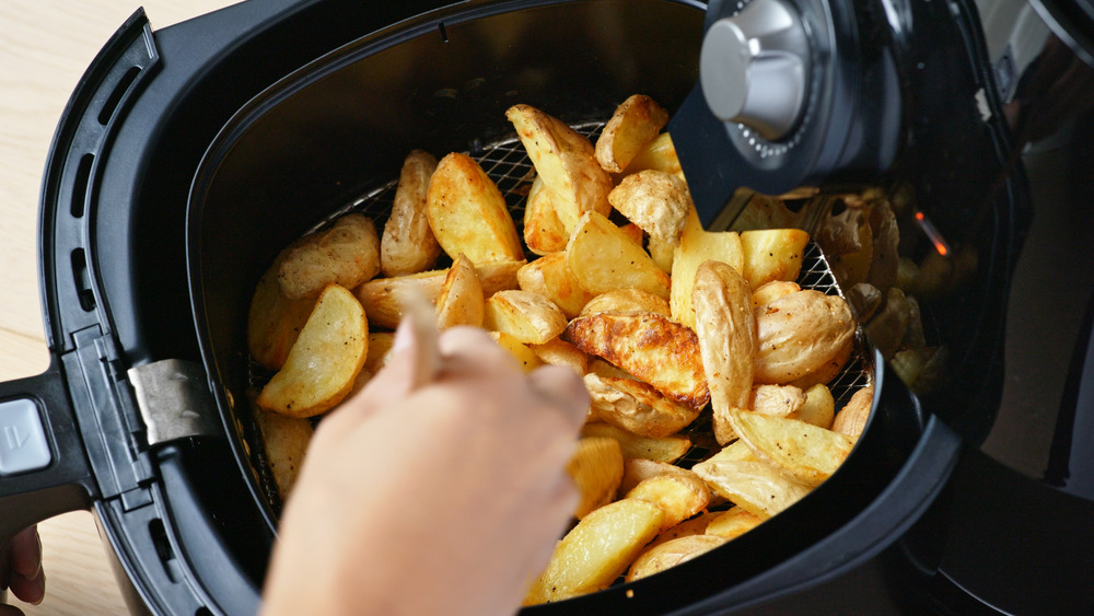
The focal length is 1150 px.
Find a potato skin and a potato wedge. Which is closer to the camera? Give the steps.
Potato skin: at (410, 221), depth ≈ 52.1 cm
Potato wedge: at (725, 339), depth ≈ 44.7 cm
Compare the depths: 44.7 < 52.1
Closer: potato wedge
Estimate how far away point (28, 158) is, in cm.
64.4
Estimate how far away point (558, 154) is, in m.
0.50
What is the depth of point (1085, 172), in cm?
32.7
